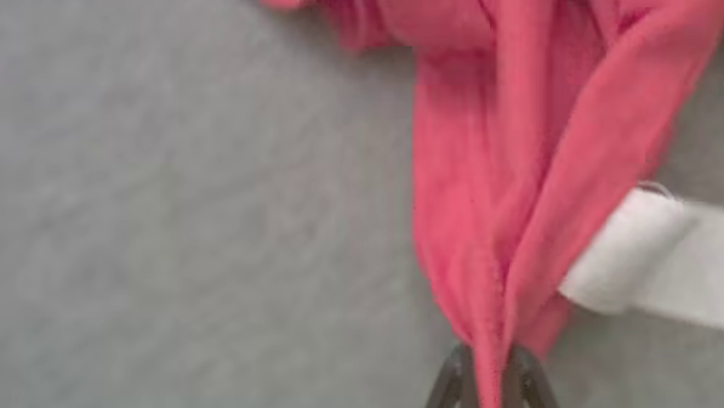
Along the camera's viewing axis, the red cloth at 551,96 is 12.8 centimeters out.
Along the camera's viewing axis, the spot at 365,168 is 14.0 centimeters out.
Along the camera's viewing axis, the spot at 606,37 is 13.8 centimeters out.
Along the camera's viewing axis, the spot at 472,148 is 13.3 centimeters out.
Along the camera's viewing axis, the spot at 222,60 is 15.9 centimeters out.
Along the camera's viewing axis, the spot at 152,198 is 13.6 centimeters out.
